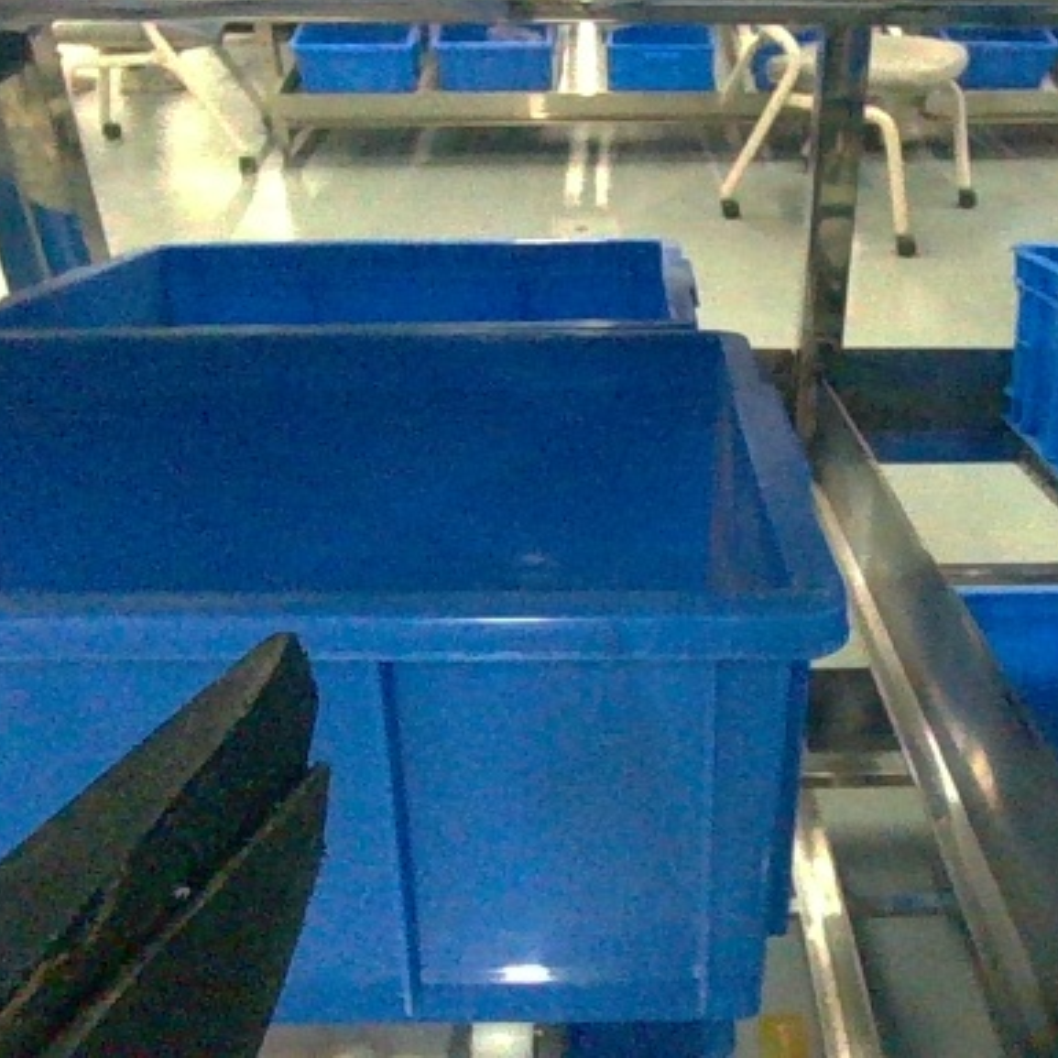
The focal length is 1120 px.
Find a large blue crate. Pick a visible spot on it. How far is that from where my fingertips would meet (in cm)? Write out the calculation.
Where the fingertips would meet: pixel (781, 677), depth ~ 10.0 cm
Large blue crate: pixel (179, 287), depth ~ 98.5 cm
Ahead = object depth - fingertip depth = 98.5 - 10.0 = 88.5 cm
Right of the fingertips ~ -45.7 cm
Down from the fingertips ~ -14.6 cm
Distance = sqrt(ahead**2 + right**2 + down**2) = sqrt(88.5**2 + (-45.7)**2 + (-14.6)**2) = 100.7 cm
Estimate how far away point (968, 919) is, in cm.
51.8
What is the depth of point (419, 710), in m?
0.34
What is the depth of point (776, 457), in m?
0.45
